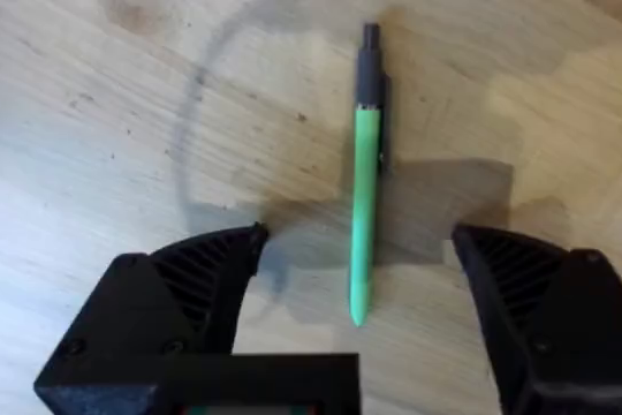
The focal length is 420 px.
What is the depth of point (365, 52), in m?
0.164
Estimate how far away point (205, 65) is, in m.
0.176
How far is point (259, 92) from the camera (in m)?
0.180
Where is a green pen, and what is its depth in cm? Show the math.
Pixel: (366, 183)
Edge pixels: (360, 325), (373, 24)
Span in pixels = sqrt((373 - 360)^2 + (325 - 24)^2) = 301 px
Real span ≈ 14.0 cm
Depth = focal length * real span / span in pixels = 420 * 14.0 / 301 = 19.5 cm
